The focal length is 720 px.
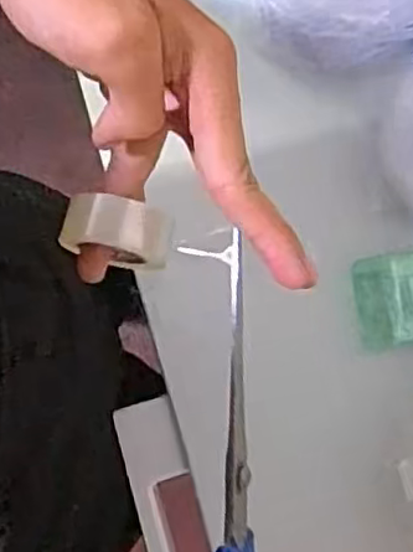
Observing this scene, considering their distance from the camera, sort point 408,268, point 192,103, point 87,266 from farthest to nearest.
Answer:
point 408,268
point 87,266
point 192,103

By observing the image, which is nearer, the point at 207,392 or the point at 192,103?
the point at 192,103

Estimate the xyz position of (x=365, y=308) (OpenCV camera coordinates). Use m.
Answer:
(0.121, 0.024, 0.550)

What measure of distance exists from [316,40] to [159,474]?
35.0 centimetres

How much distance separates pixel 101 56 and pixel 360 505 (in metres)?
0.437

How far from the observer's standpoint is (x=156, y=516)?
55.9 cm

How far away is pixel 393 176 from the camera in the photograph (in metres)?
0.517

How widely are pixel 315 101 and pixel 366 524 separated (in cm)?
32.5

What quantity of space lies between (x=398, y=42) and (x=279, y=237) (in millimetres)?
337

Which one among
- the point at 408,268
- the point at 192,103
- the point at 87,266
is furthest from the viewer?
the point at 408,268

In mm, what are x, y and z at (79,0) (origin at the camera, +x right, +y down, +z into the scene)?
(-41, -88, 227)

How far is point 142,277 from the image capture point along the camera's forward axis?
555 millimetres

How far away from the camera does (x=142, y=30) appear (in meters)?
0.228

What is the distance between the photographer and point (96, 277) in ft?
1.020

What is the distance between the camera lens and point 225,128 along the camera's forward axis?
0.862 feet

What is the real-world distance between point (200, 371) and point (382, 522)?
176mm

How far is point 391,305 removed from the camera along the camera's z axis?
0.541 m

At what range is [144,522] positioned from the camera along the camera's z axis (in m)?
0.556

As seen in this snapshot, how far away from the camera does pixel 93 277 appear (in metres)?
0.310

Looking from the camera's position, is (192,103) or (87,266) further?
(87,266)

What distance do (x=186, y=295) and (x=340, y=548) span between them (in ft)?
0.713

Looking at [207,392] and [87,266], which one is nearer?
[87,266]

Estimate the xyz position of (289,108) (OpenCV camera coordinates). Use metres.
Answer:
(0.067, -0.136, 0.573)
